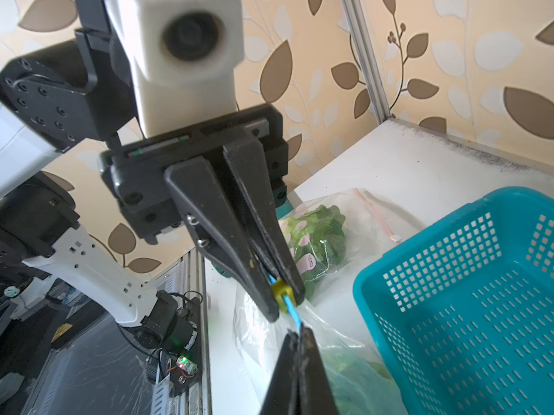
(1) How far does the teal basket at <504, 306> sit to either side of the jaws?
A) 28.3 centimetres left B) 28.3 centimetres right
Solution: B
(2) Along the gripper's forward direction, how far do the fingertips have left to the teal basket at <504, 306>?
A) 18.7 centimetres B) 8.8 centimetres
Solution: A
